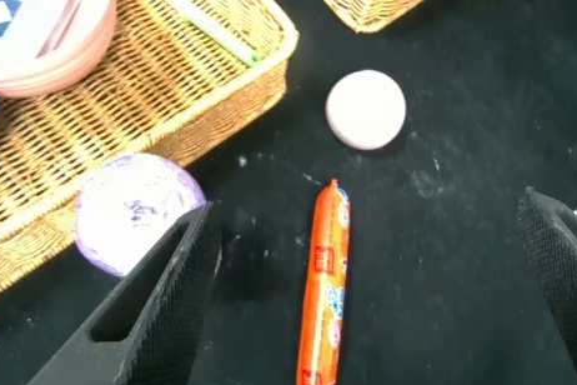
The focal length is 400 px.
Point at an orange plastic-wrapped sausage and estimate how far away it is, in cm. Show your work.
Position in the image: (322, 316)
Edge pixels: (305, 296), (343, 300)
Span in pixels = sqrt((343 - 305)^2 + (300 - 296)^2) = 38 px
Actual span ≈ 2.8 cm
Depth = focal length * actual span / span in pixels = 400 * 2.8 / 38 = 29.5 cm
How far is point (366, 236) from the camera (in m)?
0.34
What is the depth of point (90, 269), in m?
0.29
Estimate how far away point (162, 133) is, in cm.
25.9
